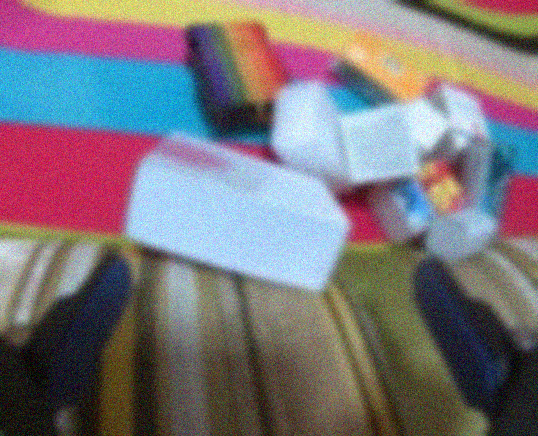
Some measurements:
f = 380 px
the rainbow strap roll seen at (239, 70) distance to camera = 21.4 centimetres
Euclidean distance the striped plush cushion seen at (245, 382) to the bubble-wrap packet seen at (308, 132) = 12.8 centimetres
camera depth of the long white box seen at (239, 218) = 14.5 centimetres
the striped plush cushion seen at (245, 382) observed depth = 11.9 centimetres
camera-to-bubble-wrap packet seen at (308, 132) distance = 19.3 centimetres
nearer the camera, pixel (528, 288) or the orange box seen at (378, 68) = Pixel (528, 288)
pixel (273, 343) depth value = 13.4 centimetres
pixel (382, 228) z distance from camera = 23.3 centimetres
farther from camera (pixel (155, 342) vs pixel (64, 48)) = Pixel (64, 48)
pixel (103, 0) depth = 25.0 centimetres
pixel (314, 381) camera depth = 12.5 centimetres
